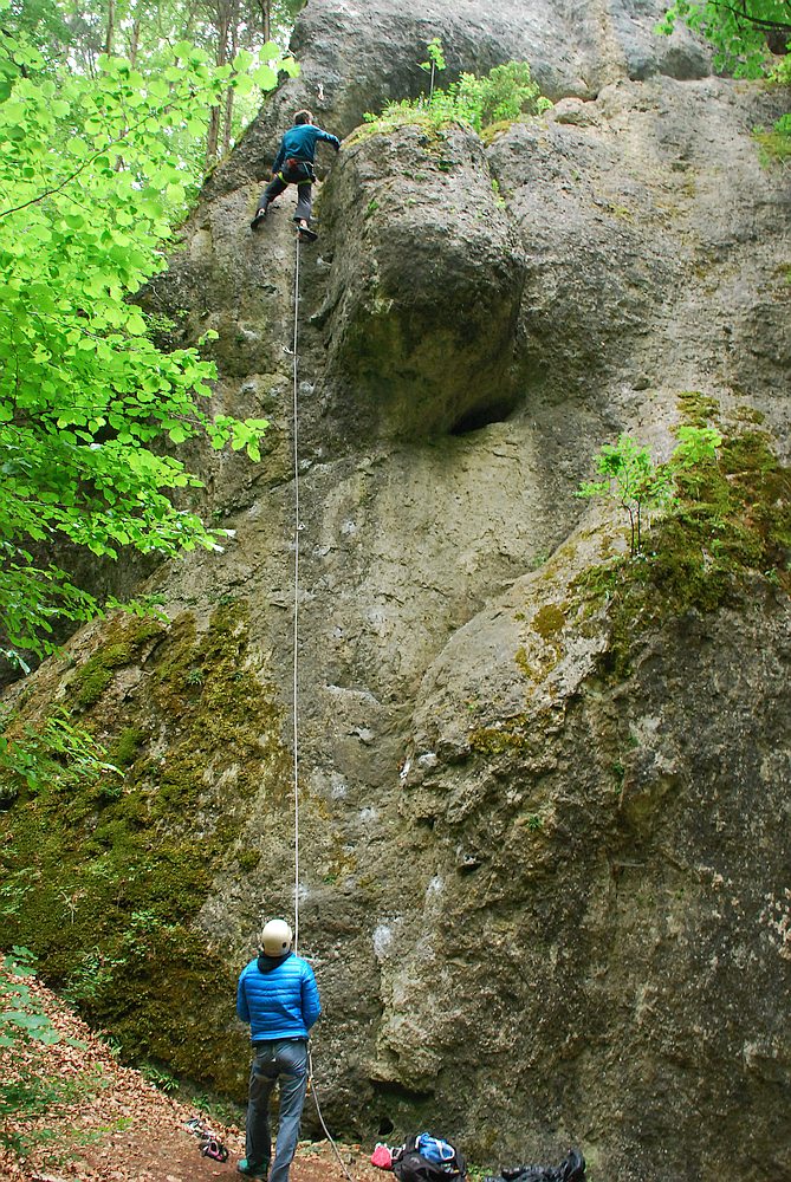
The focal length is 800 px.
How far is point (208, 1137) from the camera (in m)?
5.469
